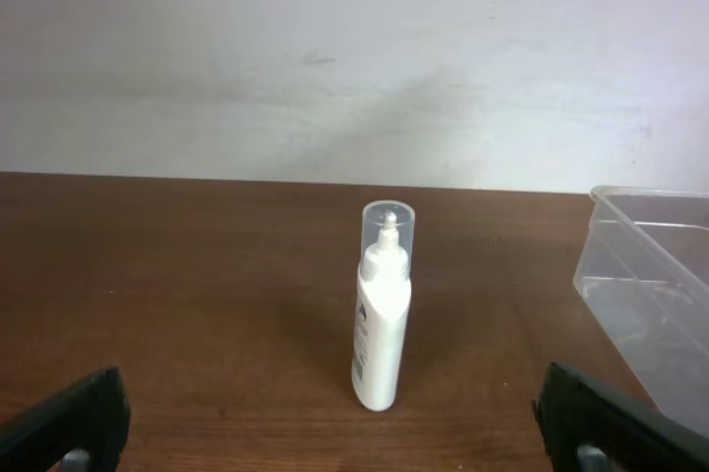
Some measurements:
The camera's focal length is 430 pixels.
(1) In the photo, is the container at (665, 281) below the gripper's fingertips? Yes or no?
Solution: no
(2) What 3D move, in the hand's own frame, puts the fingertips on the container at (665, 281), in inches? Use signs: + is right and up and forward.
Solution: 8.9, -3.2, 7.0
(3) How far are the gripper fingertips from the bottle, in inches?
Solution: 6.0
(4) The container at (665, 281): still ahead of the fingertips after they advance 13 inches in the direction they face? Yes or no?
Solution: no
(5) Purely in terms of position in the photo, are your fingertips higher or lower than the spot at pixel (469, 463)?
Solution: higher
